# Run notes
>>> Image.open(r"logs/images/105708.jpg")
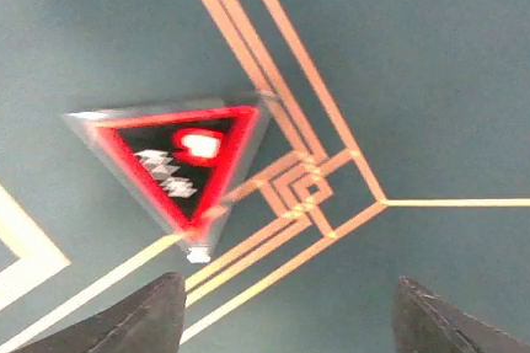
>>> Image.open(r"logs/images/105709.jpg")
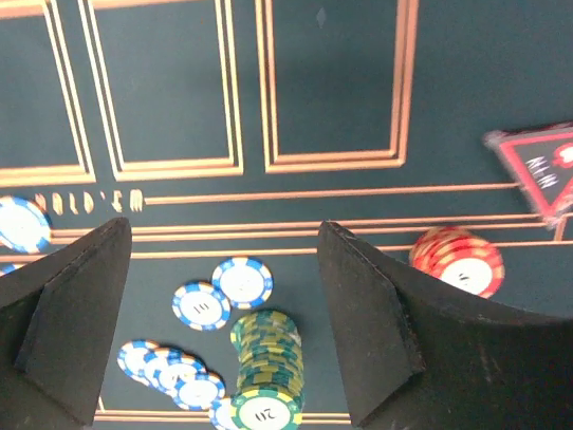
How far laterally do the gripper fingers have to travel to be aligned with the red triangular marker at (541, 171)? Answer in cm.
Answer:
right 17.1
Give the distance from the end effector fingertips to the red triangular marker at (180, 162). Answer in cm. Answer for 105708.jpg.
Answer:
6.4
